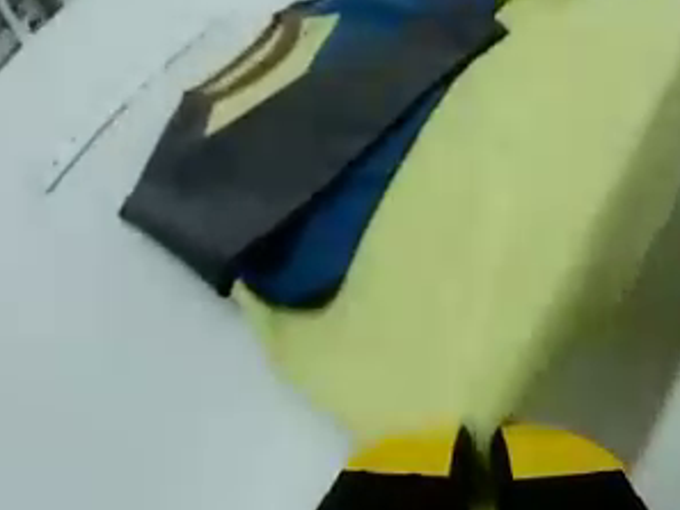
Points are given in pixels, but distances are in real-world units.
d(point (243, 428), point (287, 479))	3.6 cm
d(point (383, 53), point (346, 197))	13.9 cm
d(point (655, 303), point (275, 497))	21.5 cm
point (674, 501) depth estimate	15.9 cm
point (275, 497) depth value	22.1 cm
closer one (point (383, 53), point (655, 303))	point (655, 303)
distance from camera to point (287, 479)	22.5 cm
